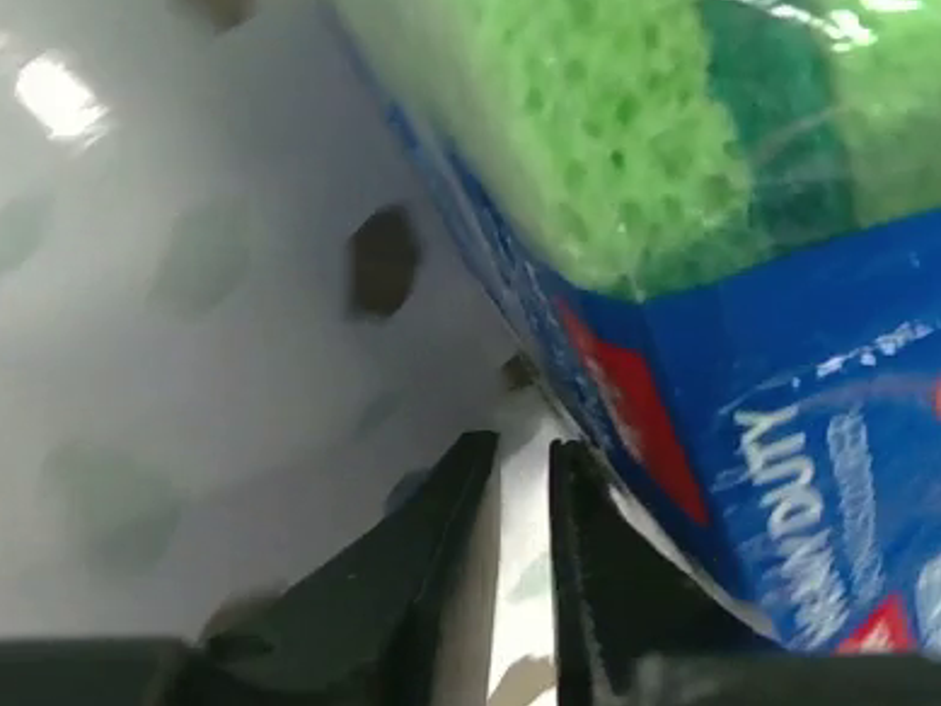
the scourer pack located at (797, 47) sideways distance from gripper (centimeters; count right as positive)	2.2
